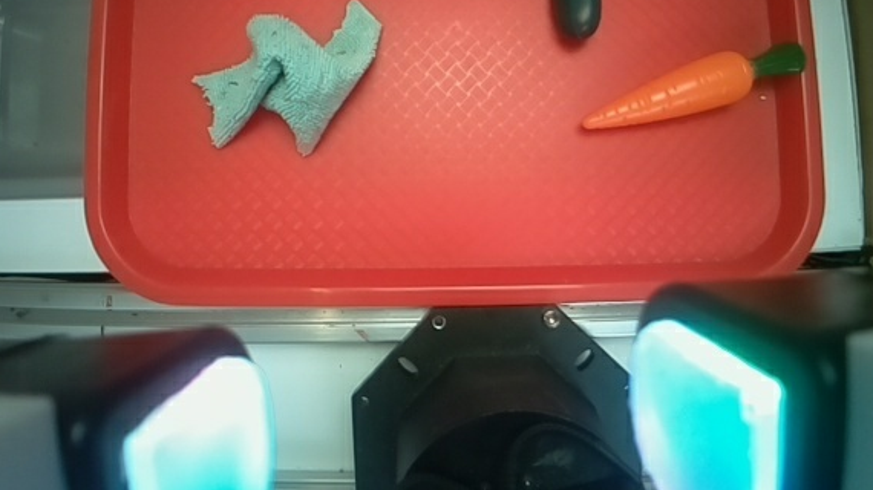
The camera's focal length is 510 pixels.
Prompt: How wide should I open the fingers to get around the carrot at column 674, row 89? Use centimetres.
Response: I'd estimate 2.6 cm.

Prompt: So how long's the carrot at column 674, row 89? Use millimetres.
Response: Estimated 131 mm.

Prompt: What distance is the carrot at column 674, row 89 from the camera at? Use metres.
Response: The camera is 0.266 m from the carrot at column 674, row 89.

